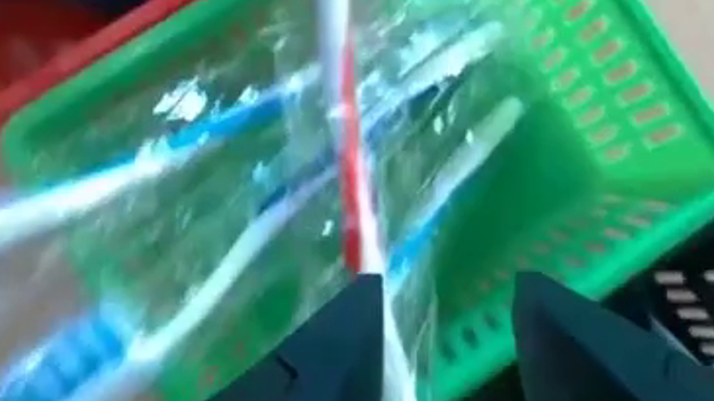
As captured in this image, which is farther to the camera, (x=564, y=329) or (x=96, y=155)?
(x=96, y=155)

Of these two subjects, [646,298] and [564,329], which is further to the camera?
[646,298]

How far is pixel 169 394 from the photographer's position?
0.143 m

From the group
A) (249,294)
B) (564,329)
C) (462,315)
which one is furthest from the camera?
(462,315)

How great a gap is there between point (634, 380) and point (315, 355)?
35 millimetres

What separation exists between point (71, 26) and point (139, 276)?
3.90 inches

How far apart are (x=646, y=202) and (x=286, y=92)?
10.0cm

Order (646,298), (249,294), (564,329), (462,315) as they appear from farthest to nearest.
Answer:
(646,298) > (462,315) > (249,294) > (564,329)

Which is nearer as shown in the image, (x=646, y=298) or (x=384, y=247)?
(x=384, y=247)

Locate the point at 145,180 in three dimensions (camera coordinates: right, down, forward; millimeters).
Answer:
(-46, -4, 144)

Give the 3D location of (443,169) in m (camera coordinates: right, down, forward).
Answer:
(0.024, -0.009, 0.176)

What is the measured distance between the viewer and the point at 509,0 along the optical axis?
177 millimetres

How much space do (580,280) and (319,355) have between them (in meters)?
0.097

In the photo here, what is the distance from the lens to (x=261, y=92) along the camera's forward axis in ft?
0.517

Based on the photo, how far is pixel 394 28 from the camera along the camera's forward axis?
166 millimetres

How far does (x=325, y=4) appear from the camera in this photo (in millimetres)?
156

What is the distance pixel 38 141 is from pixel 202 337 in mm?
60

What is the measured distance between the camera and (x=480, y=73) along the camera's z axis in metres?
0.181

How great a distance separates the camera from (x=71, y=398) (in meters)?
0.130

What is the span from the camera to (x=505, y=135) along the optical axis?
192 millimetres

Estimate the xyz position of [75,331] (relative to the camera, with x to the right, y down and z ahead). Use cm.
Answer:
(-5.7, 2.7, 13.4)

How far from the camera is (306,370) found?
70 mm

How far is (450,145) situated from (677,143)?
0.060m
